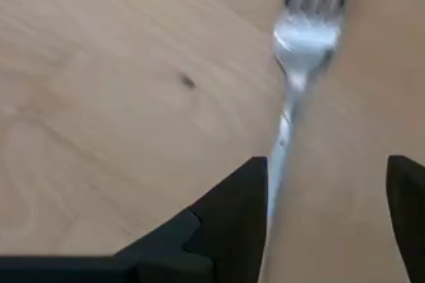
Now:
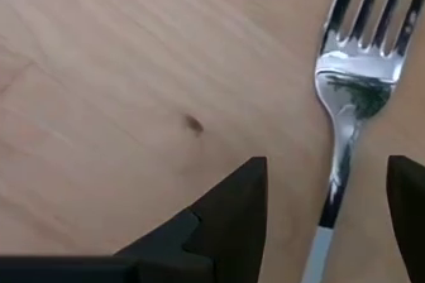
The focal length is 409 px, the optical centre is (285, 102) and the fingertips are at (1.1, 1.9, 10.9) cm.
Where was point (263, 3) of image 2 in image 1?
out of view
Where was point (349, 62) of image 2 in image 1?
[298, 32]
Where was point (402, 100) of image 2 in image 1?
[341, 57]
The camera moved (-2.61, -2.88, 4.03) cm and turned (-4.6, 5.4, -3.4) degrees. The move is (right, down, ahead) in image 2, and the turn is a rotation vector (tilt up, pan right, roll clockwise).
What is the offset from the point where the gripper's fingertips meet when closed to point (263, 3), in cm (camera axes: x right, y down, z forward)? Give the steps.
In image 1: out of view, so can't triangulate
Depth by eye ≈ 11.6 cm
Right of the camera = (x - centre x) · depth / focal length = (263 - 285) · 11.6 / 409 = -0.6 cm
Down from the camera = (y - centre y) · depth / focal length = (3 - 102) · 11.6 / 409 = -2.8 cm
Offset = (right, down, depth) - fingertips = (-0.6, -2.8, 11.6) - (1.1, 1.9, 10.9) = (-1.7, -4.7, 0.7) cm
Is that point where the fingertips would close? no
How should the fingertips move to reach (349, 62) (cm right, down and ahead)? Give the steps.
In image 1: (298, 32)
Lens distortion: small
Corrected for the turn = (298, 32) rotated by (4.6, -5.4, 3.4) degrees = (265, -3)
Parallax in x = 265 - 349 = -84 px
Pixels from centre = 265 - 285 = -20 px
Depth = (focal length · move right - pixels from centre · move ahead) / parallax = (409 · (-2.61) - (-20) · 4.03) / (-84) = (-1067.49 - (-80.6)) / (-84) = -986.89 / (-84) = 11.7 cm
Right of the camera = (x - centre x) · depth / focal length = (349 - 285) · 11.7 / 409 = 1.8 cm
Down from the camera = (y - centre y) · depth / focal length = (62 - 102) · 11.7 / 409 = -1.1 cm
Offset = (right, down, depth) - fingertips = (1.8, -1.1, 11.7) - (1.1, 1.9, 10.9) = (0.7, -3.0, 0.8) cm
Is that point where the fingertips would close? no
